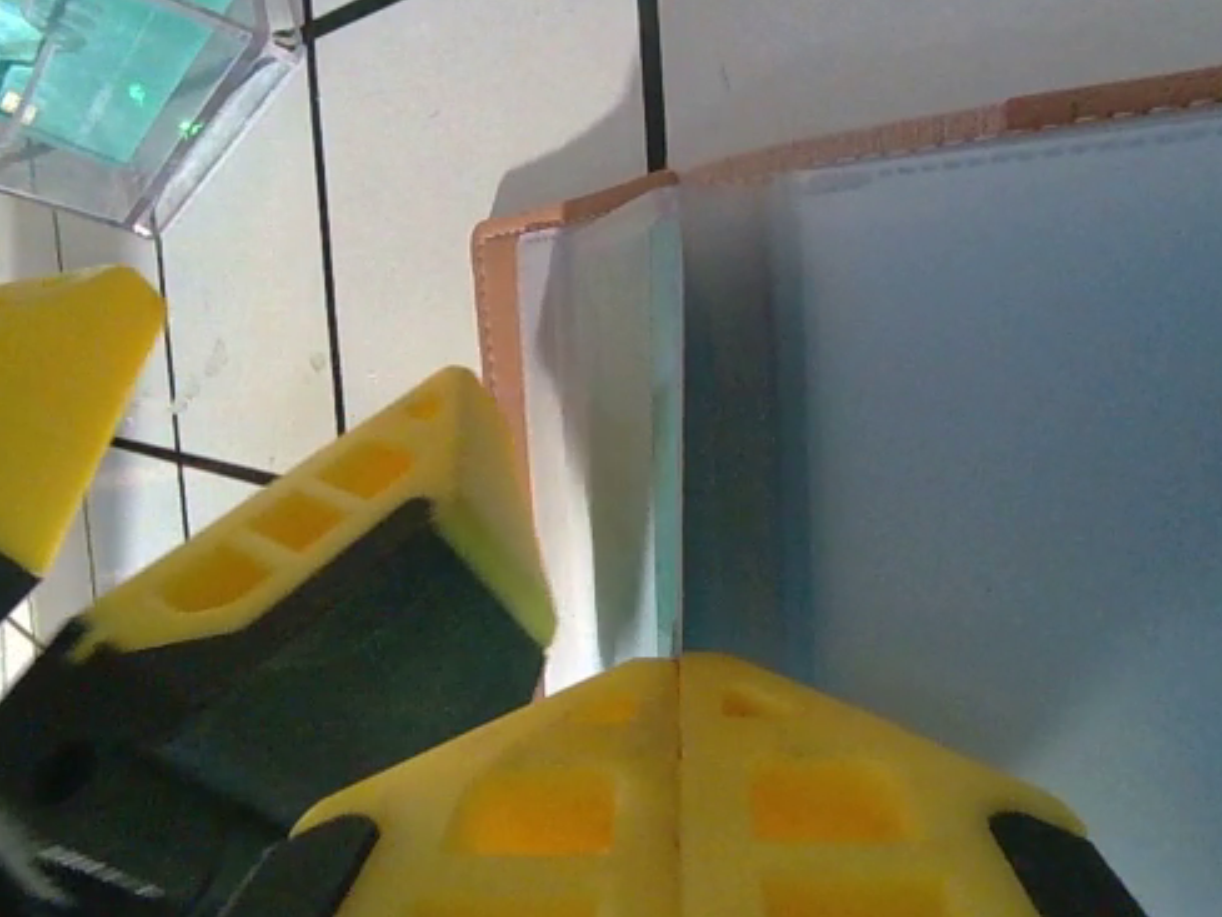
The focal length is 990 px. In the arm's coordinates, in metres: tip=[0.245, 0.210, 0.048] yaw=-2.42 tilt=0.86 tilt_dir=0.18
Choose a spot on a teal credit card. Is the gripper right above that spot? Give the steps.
Teal credit card: pixel (1, 31)
Where the gripper would land: (864, 628)
Gap right in the image ≈ -0.203 m
Gap up in the image ≈ 0.103 m
Image right, in the arm's axes = (cos(yaw), sin(yaw)) = (cos(-2.42), sin(-2.42)) = (-0.751, -0.661)
Image up, in the arm's axes = (-sin(yaw), cos(yaw)) = (0.661, -0.751)
Move = gap right × image right + gap up × image up = -0.203 × (-0.751, -0.661) + 0.103 × (0.661, -0.751) = (0.221, 0.057) m
New position = tip + move = (0.245, 0.210) + (0.221, 0.057) = (0.466, 0.267) m
Distance to move = √(0.221² + 0.057²) = 0.228 m
Lined up (within 0.02 m)? 0.228 ≥ 0.02, so no
